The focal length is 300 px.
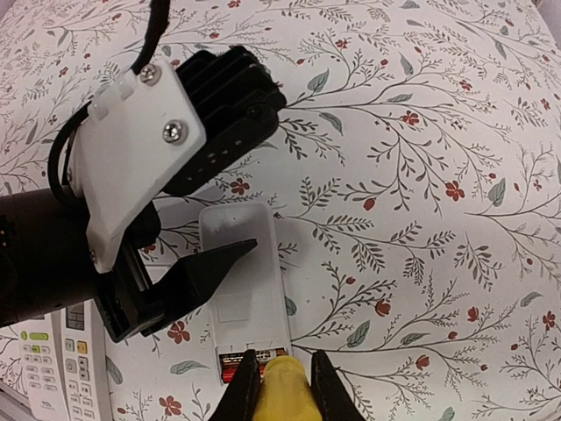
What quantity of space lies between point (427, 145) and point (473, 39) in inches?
7.58

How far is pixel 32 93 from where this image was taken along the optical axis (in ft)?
0.931

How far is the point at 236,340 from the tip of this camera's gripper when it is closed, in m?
0.105

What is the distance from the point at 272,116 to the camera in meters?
0.087

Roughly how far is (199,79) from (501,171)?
10.78 inches

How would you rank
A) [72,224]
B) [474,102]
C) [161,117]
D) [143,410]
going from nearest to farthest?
[161,117] < [72,224] < [143,410] < [474,102]

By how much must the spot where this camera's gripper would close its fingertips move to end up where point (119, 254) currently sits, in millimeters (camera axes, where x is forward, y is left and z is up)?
(15, 67, 34)

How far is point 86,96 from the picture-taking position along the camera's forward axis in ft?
0.889

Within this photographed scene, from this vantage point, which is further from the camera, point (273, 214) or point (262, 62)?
point (262, 62)

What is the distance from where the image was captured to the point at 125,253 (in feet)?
0.366

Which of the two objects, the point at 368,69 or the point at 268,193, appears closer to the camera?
the point at 268,193

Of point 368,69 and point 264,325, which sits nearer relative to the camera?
point 264,325

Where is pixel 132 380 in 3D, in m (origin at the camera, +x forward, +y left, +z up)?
(0.194, 0.120, -0.138)

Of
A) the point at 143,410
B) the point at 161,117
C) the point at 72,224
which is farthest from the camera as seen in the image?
the point at 143,410

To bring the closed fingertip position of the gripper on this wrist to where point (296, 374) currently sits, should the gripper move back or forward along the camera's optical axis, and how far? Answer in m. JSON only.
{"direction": "back", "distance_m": 0.017}

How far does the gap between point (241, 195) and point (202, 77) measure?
0.151 metres

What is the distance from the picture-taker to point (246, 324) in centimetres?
19.0

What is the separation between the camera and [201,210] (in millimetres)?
229

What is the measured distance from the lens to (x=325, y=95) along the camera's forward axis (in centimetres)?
25.3

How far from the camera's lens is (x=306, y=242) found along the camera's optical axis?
21.9cm

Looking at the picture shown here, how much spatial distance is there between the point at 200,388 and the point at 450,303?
0.668ft

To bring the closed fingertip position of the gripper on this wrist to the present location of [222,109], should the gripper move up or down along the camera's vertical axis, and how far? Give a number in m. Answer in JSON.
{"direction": "up", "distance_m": 0.081}

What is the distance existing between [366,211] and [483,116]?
16.9 centimetres

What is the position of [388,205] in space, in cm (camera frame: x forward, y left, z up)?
(22.4, -8.4, 0.3)

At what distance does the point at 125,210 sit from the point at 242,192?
14.6cm

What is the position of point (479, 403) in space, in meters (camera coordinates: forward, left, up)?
(0.175, -0.166, -0.163)

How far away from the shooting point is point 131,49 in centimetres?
28.6
